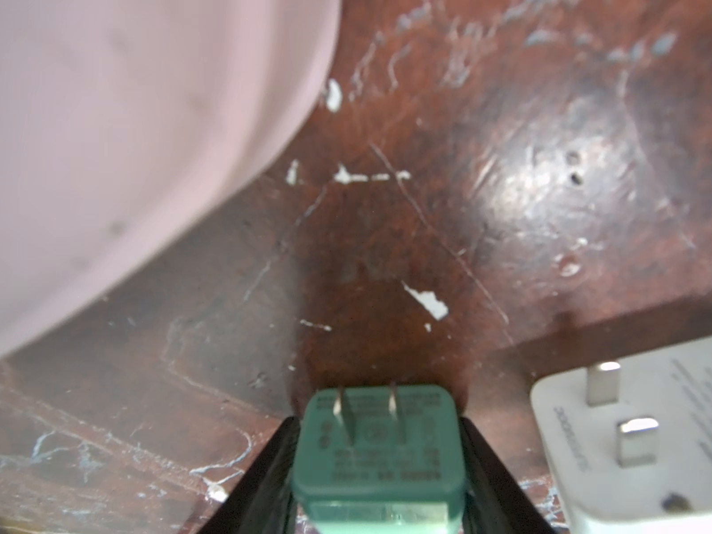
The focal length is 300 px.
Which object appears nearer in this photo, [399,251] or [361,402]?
[399,251]

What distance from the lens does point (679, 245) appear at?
5.5 cm

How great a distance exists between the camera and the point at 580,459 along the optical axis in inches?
2.50

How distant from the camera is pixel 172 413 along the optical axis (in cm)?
10.6

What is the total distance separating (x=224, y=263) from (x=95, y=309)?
4.0 centimetres

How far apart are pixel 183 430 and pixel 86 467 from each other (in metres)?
0.06

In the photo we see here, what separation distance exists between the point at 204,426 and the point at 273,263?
75 mm

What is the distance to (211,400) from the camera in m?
0.10

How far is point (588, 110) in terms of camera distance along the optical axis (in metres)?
0.04

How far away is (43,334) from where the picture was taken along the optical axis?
89mm

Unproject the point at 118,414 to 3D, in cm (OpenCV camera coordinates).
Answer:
(-8.0, 4.7, 10.9)

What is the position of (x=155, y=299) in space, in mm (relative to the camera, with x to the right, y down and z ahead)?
(-48, 7, 78)

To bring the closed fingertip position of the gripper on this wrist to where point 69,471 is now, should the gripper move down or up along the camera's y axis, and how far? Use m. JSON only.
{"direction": "down", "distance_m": 0.030}

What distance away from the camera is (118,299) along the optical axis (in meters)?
0.08

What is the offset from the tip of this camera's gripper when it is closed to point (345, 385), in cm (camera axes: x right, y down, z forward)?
(-1.1, -1.8, -0.5)

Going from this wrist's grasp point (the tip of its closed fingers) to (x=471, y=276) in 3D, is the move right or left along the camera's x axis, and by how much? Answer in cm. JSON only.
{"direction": "right", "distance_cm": 1.8}

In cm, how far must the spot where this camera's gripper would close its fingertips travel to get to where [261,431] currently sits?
4.3

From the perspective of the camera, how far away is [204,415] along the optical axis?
0.10 m

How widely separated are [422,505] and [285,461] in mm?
37

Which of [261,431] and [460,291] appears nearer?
[460,291]

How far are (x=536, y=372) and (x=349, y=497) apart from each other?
0.06 m

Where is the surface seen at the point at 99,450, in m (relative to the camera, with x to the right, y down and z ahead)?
(-0.098, 0.067, 0.126)

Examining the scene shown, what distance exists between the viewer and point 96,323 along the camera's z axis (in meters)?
0.09

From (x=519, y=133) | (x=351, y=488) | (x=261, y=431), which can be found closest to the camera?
(x=519, y=133)

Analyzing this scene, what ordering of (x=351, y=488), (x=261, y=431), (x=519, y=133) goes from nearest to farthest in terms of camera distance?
(x=519, y=133) → (x=351, y=488) → (x=261, y=431)

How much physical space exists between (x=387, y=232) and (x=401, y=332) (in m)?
0.03

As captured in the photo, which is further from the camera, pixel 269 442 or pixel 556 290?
pixel 269 442
